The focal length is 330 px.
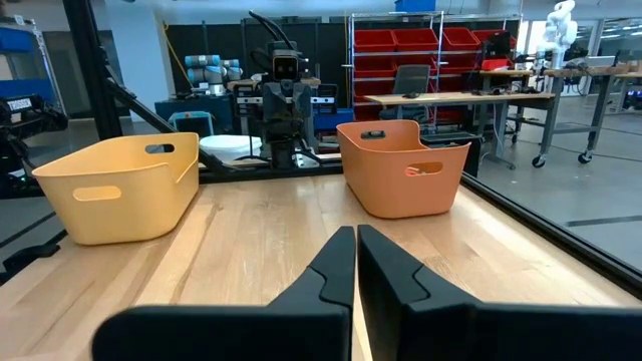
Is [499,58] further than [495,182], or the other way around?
[499,58]

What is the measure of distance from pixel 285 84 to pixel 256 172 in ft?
0.817

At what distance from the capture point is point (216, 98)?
8.267 feet

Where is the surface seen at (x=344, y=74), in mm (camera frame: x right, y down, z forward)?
(262, -1321, 3968)

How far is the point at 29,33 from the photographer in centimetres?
356.5

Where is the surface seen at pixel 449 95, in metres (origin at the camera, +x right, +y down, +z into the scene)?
(1.354, -0.925, 3.445)

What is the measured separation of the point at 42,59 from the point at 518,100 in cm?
518.3

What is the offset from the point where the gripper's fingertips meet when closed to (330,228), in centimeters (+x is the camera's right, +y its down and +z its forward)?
(0.1, 5.5, 40.8)

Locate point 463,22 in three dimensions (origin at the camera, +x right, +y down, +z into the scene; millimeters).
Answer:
(1675, -1901, 3819)

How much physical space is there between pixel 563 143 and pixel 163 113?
4627mm

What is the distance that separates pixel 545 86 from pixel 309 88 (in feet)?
12.401

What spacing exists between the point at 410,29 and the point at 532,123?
172.2 centimetres

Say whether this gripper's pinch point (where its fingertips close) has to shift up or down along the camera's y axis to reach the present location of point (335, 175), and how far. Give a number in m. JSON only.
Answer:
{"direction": "up", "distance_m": 0.033}

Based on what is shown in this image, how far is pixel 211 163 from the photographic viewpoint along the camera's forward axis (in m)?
0.742

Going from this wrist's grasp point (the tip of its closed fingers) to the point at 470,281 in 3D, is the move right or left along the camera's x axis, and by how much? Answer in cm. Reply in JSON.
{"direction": "right", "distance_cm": 16.3}

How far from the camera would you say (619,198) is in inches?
101.61

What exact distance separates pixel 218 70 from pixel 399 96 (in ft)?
6.192

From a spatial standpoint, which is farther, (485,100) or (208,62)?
(485,100)

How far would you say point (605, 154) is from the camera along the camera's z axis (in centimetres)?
354.8

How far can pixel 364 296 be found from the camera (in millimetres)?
88

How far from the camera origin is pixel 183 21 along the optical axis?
12.936ft

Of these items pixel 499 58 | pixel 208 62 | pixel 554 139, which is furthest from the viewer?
pixel 554 139

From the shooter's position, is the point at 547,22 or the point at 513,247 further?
the point at 547,22

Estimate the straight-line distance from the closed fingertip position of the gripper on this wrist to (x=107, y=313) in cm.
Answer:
36.1

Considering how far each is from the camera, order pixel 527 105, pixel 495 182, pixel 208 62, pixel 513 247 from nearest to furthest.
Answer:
1. pixel 513 247
2. pixel 208 62
3. pixel 495 182
4. pixel 527 105

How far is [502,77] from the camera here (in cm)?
361.2

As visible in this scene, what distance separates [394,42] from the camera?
3.666 m
